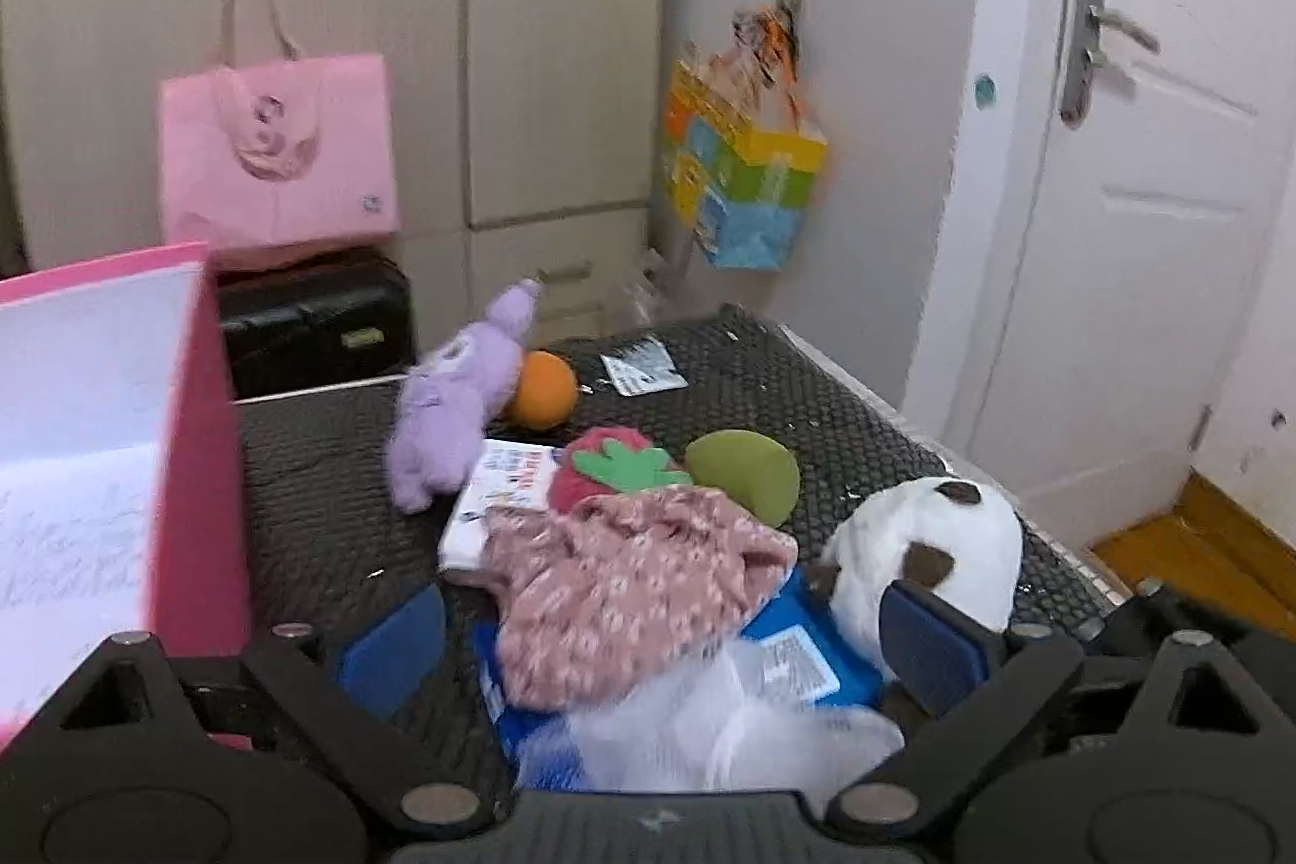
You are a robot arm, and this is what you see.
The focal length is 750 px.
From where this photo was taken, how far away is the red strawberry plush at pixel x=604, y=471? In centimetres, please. 29.9 centimetres
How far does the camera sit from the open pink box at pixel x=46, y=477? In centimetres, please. 30.6 centimetres
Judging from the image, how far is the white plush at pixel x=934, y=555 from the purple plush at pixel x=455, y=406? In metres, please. 0.214 metres
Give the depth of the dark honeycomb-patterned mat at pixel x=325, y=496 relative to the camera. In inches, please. 13.1 inches
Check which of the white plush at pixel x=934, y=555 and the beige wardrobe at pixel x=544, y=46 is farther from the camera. the beige wardrobe
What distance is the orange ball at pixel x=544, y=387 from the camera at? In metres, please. 0.375 metres
